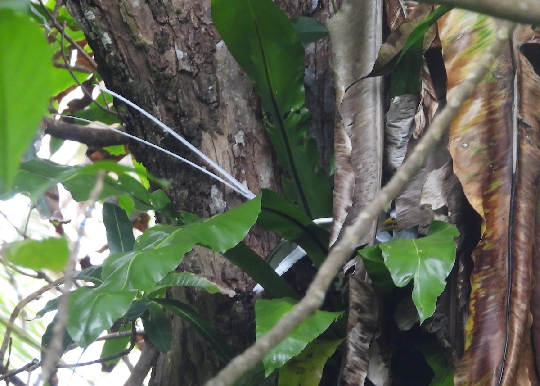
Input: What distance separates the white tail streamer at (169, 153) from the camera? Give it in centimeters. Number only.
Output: 115.1
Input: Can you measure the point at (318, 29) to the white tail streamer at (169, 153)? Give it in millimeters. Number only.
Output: 329
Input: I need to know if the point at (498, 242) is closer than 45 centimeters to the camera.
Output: No.
